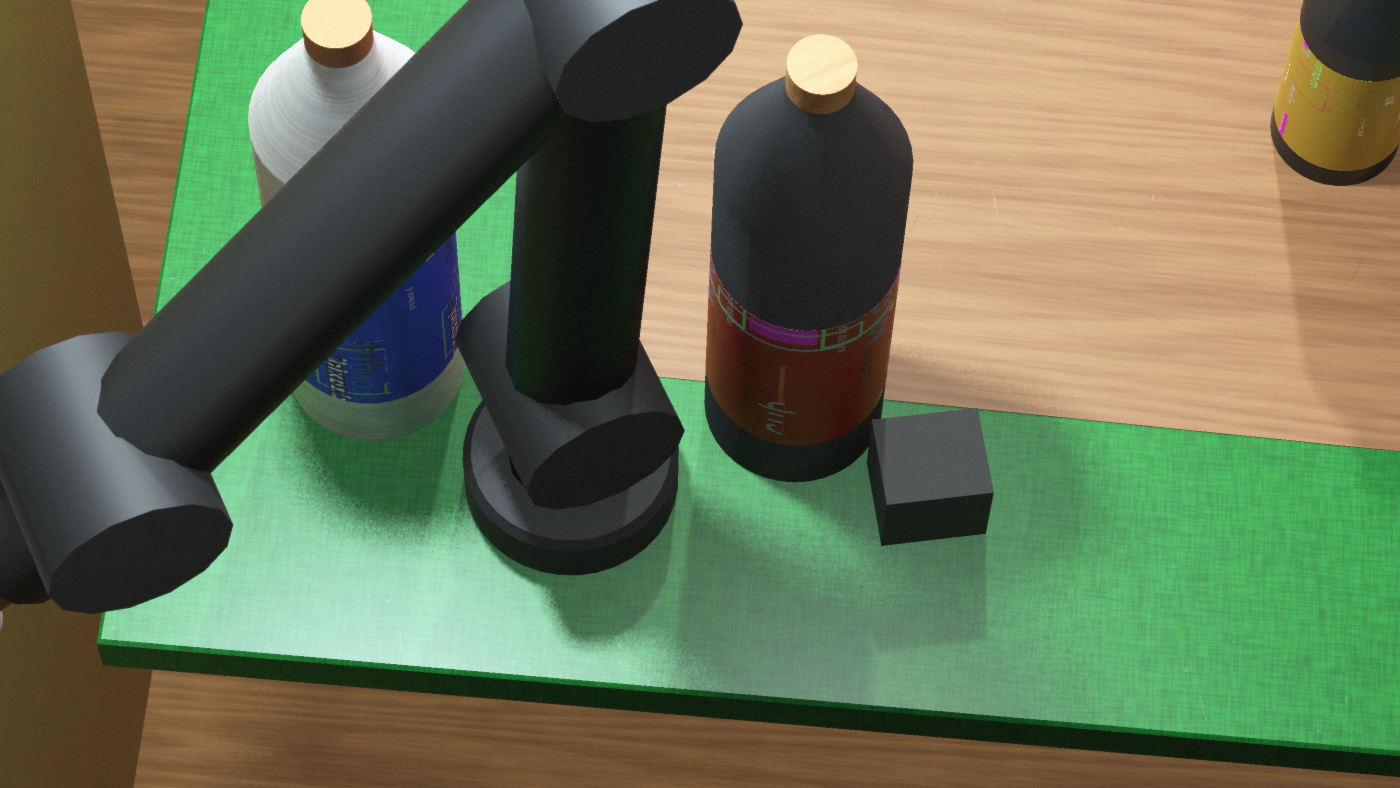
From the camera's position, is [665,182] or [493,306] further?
[665,182]

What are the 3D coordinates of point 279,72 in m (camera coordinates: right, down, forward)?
(-0.184, -0.140, 1.730)

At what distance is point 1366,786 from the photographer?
2873 millimetres

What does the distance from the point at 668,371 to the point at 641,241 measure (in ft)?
0.890

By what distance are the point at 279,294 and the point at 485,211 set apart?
0.444 metres

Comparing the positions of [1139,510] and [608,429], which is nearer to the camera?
[608,429]

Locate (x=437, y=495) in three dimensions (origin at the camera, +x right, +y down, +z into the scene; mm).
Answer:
(-128, 49, 1928)

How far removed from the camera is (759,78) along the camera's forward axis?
6.697ft

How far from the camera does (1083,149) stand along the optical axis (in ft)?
6.644

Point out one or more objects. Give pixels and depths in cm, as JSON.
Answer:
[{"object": "bottle", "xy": [804, 266], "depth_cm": 174.5}]

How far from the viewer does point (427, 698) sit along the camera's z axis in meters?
2.891

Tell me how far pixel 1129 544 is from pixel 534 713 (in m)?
1.032

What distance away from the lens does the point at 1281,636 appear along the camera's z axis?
190.1 cm

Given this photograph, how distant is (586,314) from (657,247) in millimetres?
272

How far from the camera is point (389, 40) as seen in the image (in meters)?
1.738

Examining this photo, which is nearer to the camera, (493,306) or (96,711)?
(493,306)

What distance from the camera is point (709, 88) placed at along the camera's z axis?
6.686ft

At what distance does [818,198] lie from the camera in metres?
1.714
